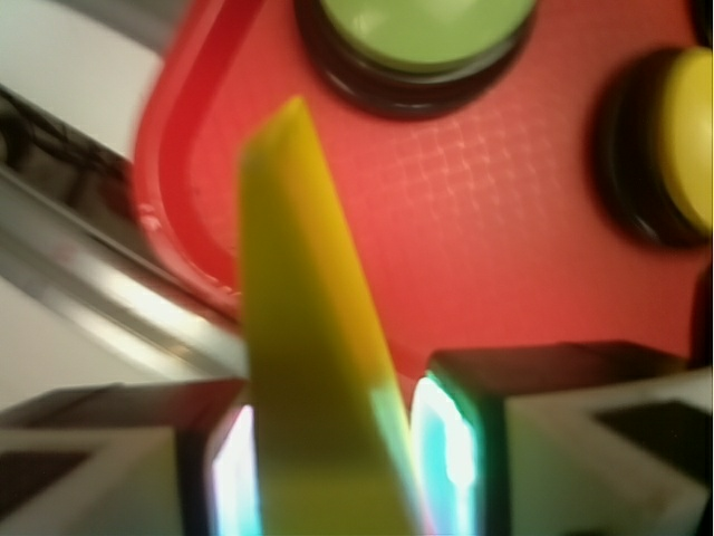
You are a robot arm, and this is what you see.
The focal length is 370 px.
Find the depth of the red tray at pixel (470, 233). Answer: around 5.9 inches
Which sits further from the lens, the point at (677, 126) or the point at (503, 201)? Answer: the point at (503, 201)
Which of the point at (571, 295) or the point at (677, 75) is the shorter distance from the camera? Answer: the point at (677, 75)
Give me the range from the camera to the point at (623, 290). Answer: around 6.0 inches
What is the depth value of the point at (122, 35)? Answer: around 5.4 inches
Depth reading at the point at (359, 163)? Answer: around 5.7 inches
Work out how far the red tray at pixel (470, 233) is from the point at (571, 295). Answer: around 2.1 inches
